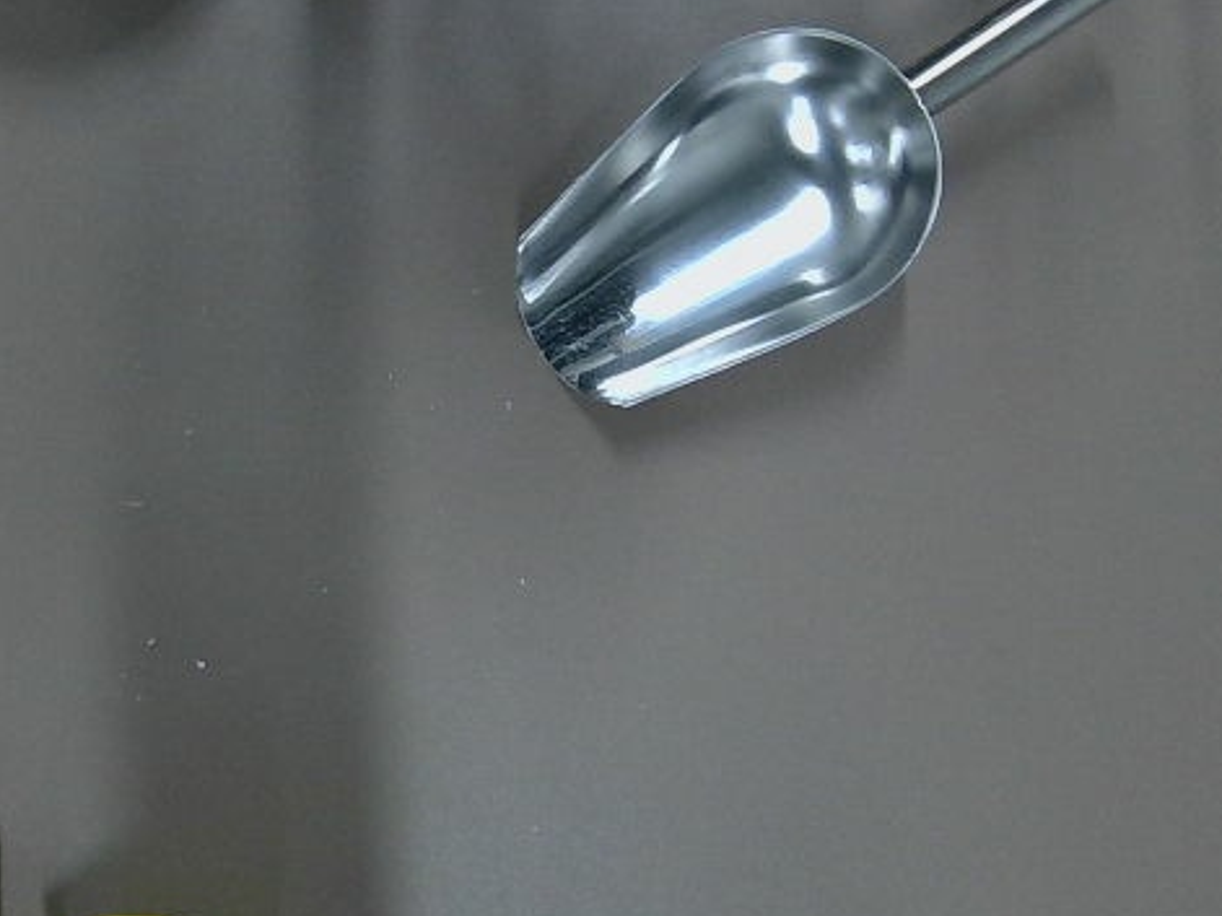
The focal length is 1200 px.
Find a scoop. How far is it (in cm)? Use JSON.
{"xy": [758, 208], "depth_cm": 40.9}
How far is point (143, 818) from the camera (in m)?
0.425
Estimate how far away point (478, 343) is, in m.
0.432
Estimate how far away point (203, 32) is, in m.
0.440
